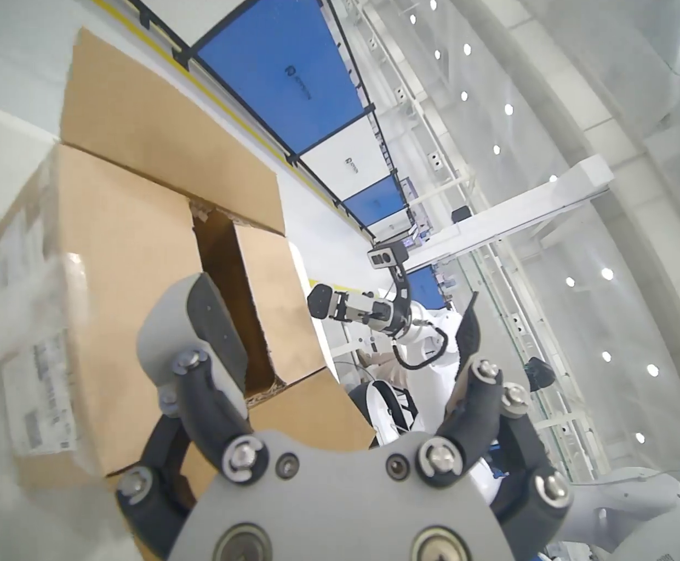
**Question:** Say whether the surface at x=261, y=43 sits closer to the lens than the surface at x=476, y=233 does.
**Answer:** Yes

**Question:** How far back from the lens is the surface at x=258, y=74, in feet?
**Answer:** 7.0

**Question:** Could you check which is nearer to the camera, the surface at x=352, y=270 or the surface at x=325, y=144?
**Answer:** surface at x=325, y=144

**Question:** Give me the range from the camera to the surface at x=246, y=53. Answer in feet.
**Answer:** 6.4

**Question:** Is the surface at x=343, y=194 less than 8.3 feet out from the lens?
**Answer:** No

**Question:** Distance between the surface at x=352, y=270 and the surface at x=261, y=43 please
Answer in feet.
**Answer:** 8.8

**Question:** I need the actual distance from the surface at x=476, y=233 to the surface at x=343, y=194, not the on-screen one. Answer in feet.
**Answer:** 11.0

